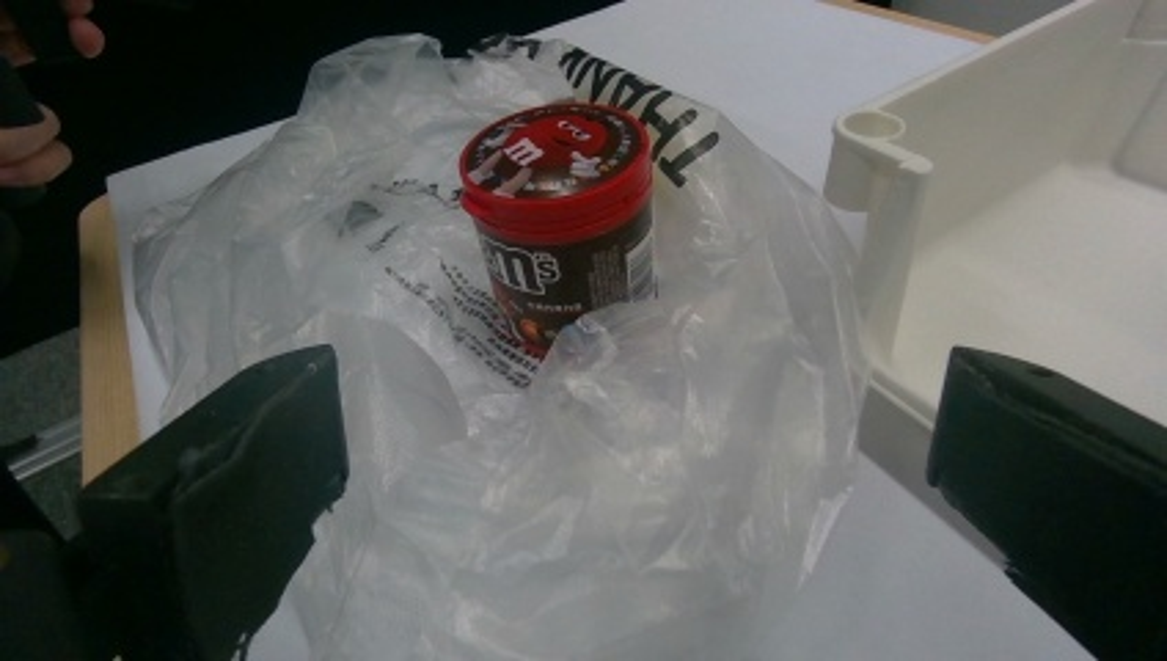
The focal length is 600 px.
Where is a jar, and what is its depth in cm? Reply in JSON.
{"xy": [560, 229], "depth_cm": 18.4}
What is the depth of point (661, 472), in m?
0.164
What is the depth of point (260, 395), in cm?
7.1
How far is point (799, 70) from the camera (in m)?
0.377
